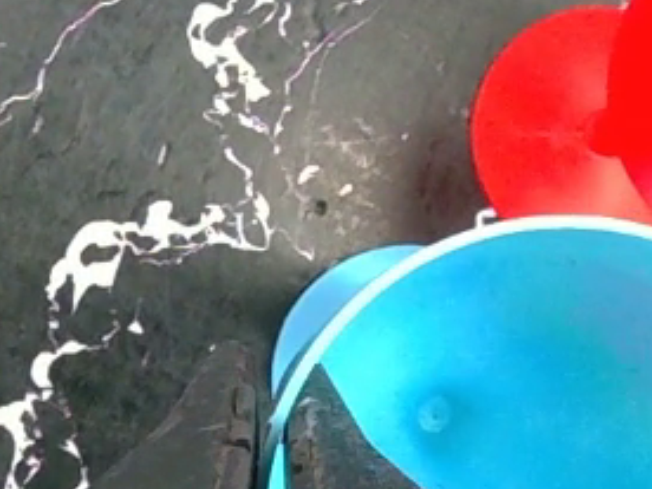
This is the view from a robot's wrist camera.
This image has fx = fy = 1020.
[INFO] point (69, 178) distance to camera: 11.2 in
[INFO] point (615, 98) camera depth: 7.1 in
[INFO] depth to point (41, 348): 11.2 in
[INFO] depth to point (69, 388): 11.2 in
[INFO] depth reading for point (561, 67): 11.5 in
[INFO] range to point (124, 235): 11.3 in
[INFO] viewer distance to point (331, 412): 4.7 in
